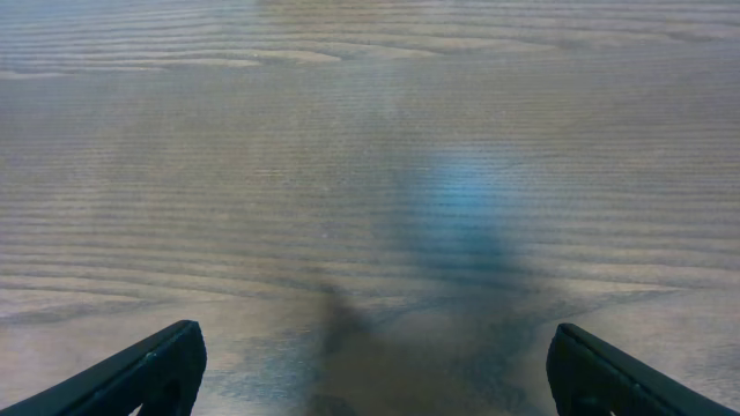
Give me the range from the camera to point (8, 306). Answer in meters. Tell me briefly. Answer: 0.198 meters.
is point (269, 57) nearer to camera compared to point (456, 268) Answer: Nope
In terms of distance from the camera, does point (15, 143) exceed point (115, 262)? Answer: Yep
